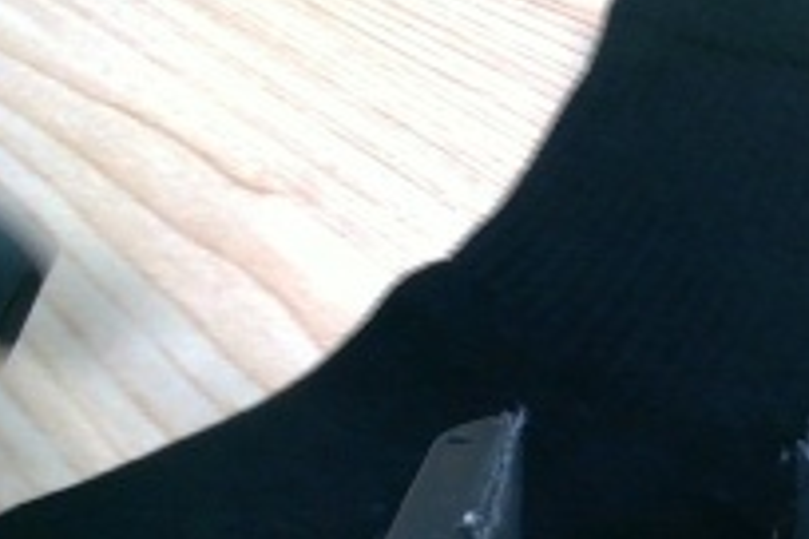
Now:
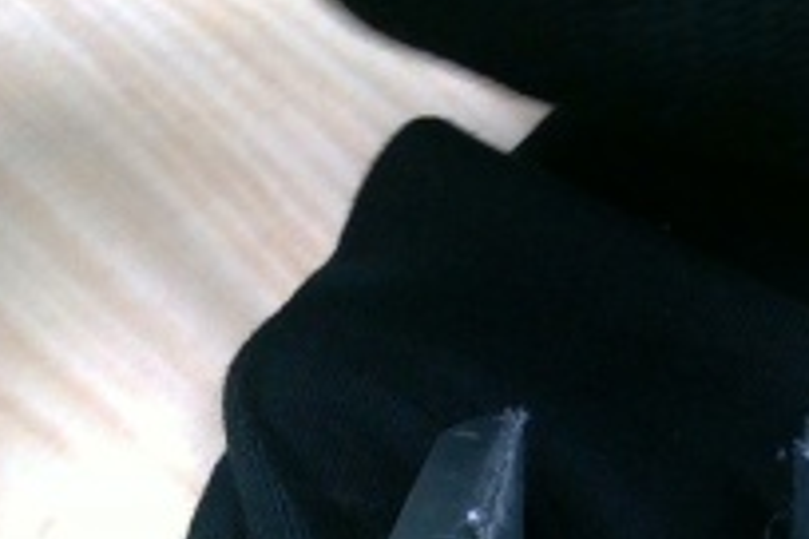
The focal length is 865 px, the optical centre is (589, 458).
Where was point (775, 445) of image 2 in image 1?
on the gripper
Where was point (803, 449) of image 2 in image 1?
on the gripper
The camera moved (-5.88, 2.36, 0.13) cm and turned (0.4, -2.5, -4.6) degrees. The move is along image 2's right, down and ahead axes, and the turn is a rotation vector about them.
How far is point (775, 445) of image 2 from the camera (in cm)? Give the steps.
Same point in image 1: it moves with the camera, so can't triangulate
Depth: about 10.5 cm
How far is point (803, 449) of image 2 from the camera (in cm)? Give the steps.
Same point in image 1: it moves with the camera, so can't triangulate
Depth: about 9.1 cm
